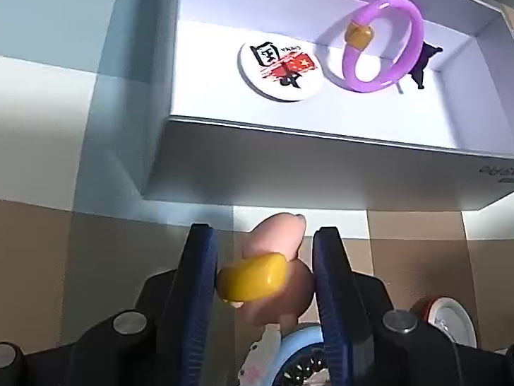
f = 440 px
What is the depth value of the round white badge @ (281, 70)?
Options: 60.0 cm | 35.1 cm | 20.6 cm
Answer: 20.6 cm
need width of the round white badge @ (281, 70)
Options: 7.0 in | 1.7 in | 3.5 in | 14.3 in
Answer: 1.7 in
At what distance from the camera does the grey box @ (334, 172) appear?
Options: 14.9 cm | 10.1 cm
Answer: 14.9 cm
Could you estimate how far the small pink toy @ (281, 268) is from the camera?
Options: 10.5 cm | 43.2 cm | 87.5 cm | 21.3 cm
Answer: 10.5 cm
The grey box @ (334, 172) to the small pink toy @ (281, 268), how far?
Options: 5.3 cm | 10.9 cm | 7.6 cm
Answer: 5.3 cm
